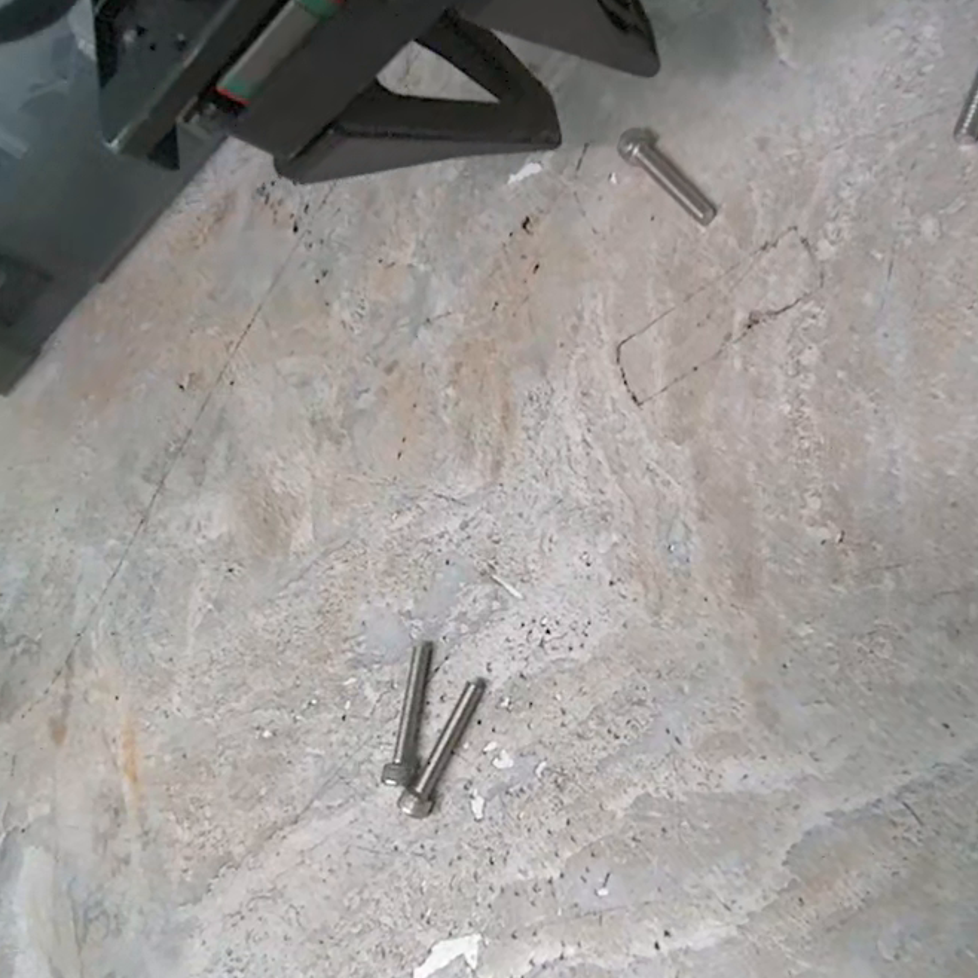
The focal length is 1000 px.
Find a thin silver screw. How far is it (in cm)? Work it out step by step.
Location: (424, 789)
Endpoints: (411, 814), (485, 686)
Apparent size = √((485 − 411)² + (814 − 686)²) = 148 px
Real size ≈ 3.6 cm
Distance from the camera = focal length × real size ÷ apparent size = 1000 × 3.6 ÷ 148 = 24.3 cm
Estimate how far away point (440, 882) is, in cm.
25.5
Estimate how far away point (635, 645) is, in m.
0.241
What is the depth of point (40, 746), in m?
0.355
